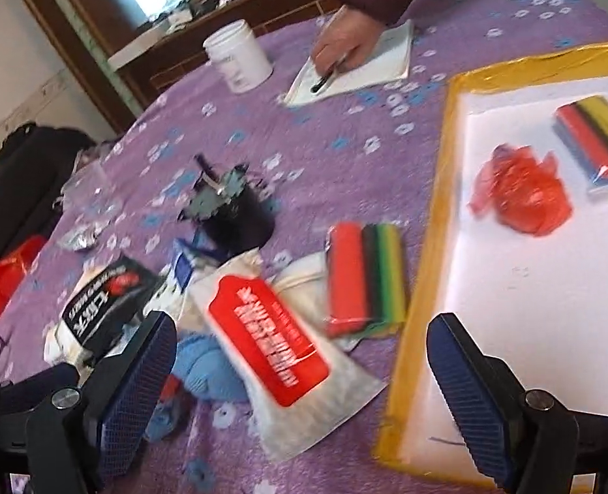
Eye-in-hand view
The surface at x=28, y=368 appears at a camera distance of 377 millimeters.
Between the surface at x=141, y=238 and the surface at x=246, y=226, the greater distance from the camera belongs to the surface at x=141, y=238.
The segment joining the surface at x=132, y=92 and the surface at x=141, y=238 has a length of 1407 millimeters.
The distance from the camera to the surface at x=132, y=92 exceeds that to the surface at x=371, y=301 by 1324 millimeters.
